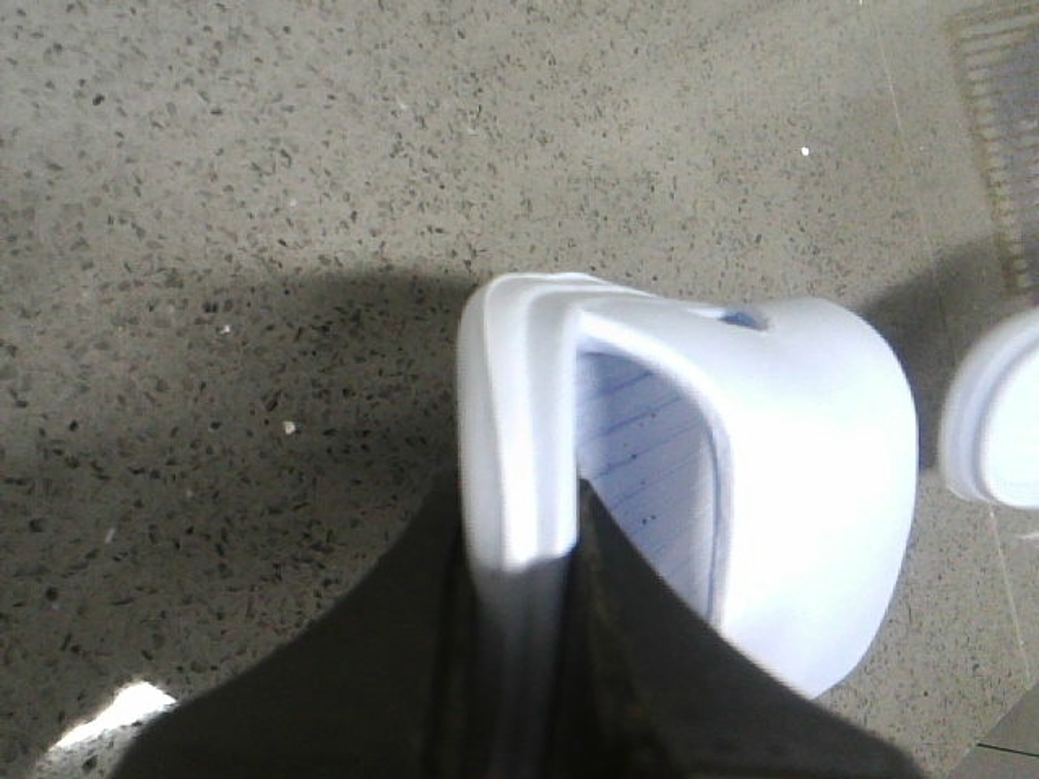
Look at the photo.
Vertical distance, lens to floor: 7.2 inches
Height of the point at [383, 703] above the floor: 4.9 inches
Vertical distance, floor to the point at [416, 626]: 4.5 inches
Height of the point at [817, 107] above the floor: 0.0 inches
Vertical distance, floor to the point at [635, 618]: 4.9 inches
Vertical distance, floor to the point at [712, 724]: 5.5 inches
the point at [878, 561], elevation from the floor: 3.4 inches
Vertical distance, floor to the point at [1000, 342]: 2.4 inches
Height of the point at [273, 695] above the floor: 4.7 inches
